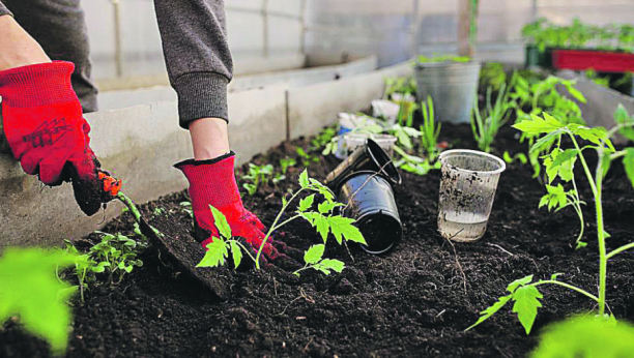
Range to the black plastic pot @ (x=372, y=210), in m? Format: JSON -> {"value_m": 1.046}
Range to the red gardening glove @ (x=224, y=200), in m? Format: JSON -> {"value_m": 0.992}
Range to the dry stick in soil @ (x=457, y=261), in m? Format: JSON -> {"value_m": 1.013}
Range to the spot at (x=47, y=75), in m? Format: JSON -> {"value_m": 0.912}
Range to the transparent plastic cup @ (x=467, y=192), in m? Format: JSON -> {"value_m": 1.097}
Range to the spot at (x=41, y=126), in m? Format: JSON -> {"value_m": 0.906}
